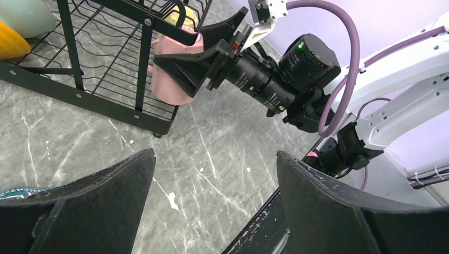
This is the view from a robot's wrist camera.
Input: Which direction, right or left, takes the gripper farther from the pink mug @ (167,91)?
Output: right
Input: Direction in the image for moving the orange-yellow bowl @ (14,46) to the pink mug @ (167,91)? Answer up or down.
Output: down
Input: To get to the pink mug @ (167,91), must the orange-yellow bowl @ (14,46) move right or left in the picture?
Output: right
